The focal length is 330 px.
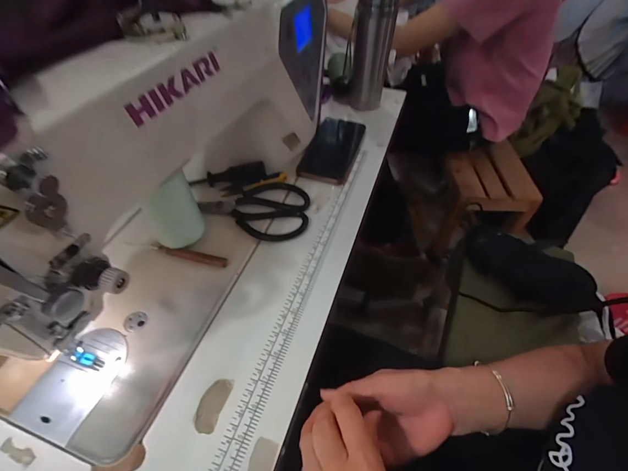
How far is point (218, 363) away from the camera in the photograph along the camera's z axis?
12.67 inches

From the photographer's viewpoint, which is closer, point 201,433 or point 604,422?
point 604,422

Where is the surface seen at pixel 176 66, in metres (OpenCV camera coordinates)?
(-0.114, -0.139, 0.270)

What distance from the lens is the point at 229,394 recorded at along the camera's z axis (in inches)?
12.01

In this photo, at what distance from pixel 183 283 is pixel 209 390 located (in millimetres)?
125

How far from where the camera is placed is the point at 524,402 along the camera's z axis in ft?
1.028

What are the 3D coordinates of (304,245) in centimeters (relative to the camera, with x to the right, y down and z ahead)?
(-1.2, 1.3, 41.7)

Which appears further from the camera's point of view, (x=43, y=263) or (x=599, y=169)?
(x=599, y=169)

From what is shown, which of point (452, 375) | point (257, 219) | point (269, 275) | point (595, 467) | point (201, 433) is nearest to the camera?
point (595, 467)

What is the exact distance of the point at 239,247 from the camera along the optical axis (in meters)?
0.411

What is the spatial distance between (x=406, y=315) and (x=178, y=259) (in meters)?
0.925

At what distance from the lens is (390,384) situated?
0.294 meters

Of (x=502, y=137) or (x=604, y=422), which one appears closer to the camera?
(x=604, y=422)

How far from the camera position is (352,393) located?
295 mm

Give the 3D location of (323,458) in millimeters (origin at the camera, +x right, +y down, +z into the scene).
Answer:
(6, 156, 230)

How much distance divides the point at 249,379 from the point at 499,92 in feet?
3.238

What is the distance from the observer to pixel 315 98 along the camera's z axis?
1.661 ft

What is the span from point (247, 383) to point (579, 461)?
0.848 feet

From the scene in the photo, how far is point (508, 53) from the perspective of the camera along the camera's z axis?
0.834 metres

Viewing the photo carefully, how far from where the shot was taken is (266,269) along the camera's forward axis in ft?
1.292

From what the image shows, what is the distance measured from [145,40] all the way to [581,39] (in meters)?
2.830

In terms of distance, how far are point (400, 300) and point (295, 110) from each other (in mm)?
890

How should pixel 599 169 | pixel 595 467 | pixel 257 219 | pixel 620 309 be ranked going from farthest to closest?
pixel 599 169
pixel 620 309
pixel 257 219
pixel 595 467
